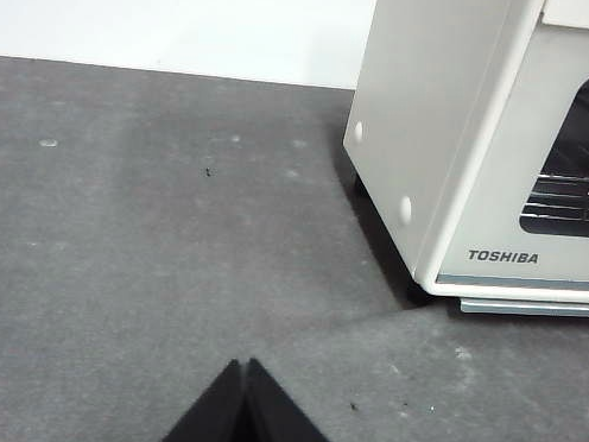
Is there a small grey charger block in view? no
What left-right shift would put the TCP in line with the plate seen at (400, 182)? I can't find the plate in this picture.
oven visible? yes
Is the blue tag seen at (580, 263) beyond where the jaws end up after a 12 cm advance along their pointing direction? I can't spot any blue tag.
